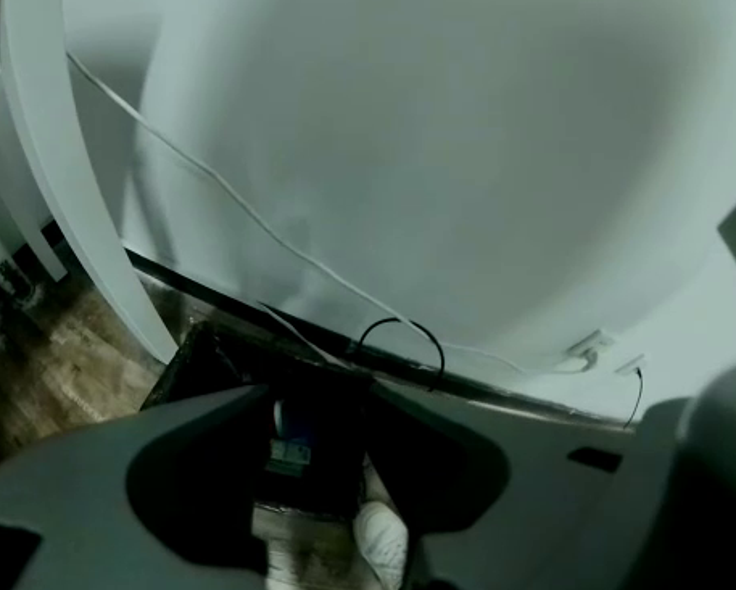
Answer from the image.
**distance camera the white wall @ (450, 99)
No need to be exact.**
0.20 m.

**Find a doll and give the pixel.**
Doll not visible.

